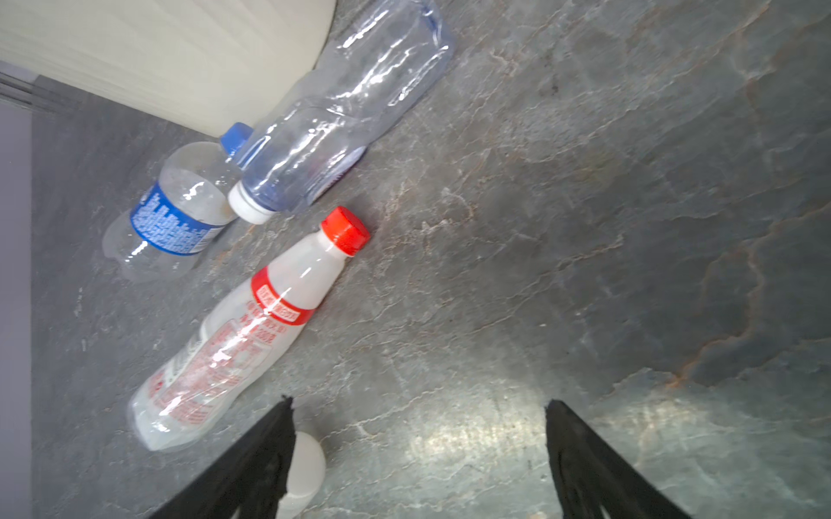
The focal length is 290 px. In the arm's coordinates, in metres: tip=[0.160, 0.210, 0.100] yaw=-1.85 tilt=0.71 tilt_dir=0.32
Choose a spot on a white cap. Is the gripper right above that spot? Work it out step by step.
White cap: at (246, 208)
Where the gripper would land: (482, 354)
Error right in the image ≈ -0.158 m
Error up in the image ≈ 0.090 m
Image right, in the arm's axes = (cos(yaw), sin(yaw)) = (cos(-1.85), sin(-1.85)) = (-0.276, -0.961)
Image up, in the arm's axes = (-sin(yaw), cos(yaw)) = (0.961, -0.276)
Move = error right × image right + error up × image up = -0.158 × (-0.276, -0.961) + 0.090 × (0.961, -0.276) = (0.130, 0.127) m
New position = tip + move = (0.160, 0.210) + (0.130, 0.127) = (0.290, 0.337) m
Distance to move = √(0.130² + 0.127²) = 0.182 m
Lined up (within 0.02 m)? 0.182 ≥ 0.02, so no
